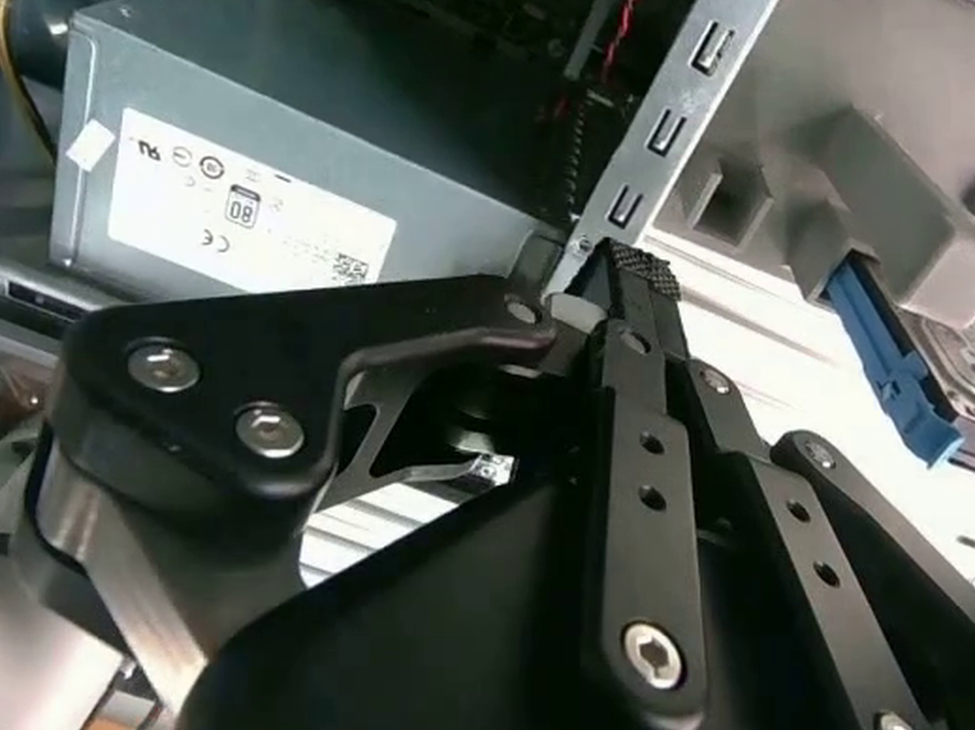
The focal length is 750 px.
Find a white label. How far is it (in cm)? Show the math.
Pixel: (196, 204)
Edges: (116, 172), (376, 276)
Size in the image = sqrt((376 - 116)**2 + (276 - 172)**2) = 280 px
Actual size ~ 7.7 cm
Distance = focal length * actual size / size in the image = 750 * 7.7 / 280 = 20.6 cm
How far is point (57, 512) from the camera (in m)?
0.075
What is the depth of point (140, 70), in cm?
19.3
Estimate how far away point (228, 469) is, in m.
0.066
